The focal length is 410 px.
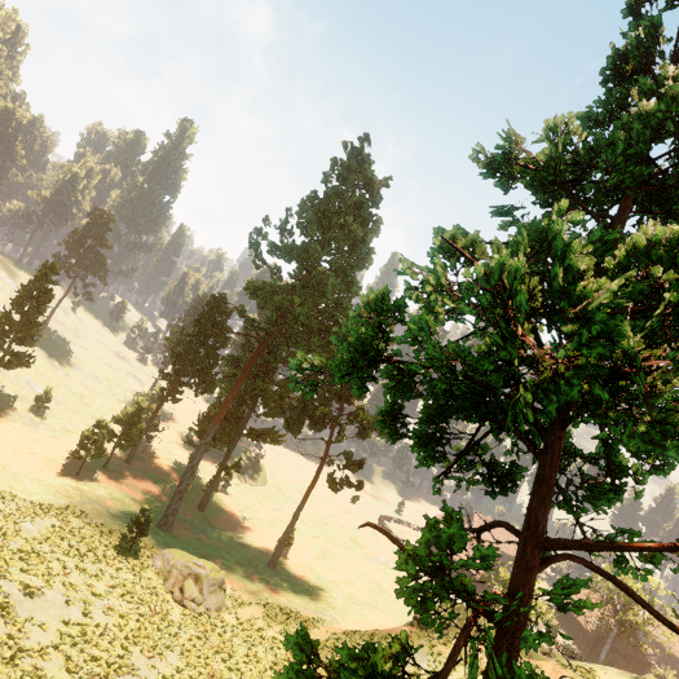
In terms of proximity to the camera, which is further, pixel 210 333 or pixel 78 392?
pixel 78 392

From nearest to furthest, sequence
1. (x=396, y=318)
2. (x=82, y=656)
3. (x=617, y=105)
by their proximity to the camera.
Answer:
1. (x=396, y=318)
2. (x=617, y=105)
3. (x=82, y=656)

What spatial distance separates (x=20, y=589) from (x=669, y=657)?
102080 mm

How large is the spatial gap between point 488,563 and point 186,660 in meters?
24.3

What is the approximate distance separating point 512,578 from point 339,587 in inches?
1864

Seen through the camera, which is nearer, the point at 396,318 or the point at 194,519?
the point at 396,318

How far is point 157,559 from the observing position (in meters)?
30.4

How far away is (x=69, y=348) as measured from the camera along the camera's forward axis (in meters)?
78.9

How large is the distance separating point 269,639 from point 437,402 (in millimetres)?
25665

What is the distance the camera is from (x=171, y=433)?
7574 cm

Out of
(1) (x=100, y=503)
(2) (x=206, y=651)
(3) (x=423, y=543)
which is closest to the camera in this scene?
(3) (x=423, y=543)

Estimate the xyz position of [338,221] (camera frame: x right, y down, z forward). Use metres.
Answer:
(-0.04, -11.58, 41.27)

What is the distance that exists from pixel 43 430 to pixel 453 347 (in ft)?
184

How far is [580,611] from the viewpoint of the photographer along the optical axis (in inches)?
195

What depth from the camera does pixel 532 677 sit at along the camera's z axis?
541cm

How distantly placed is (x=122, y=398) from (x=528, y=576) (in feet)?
271

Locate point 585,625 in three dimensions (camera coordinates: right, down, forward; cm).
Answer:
(4052, 4701, 6539)

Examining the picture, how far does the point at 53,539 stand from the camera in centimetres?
2550

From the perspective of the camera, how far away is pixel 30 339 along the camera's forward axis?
45.8 metres

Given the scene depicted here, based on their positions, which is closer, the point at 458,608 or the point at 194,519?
the point at 458,608

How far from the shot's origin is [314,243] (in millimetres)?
38520

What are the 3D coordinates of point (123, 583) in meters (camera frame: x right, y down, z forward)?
(-13.53, 15.39, 25.93)

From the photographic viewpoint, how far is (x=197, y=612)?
27.2 m
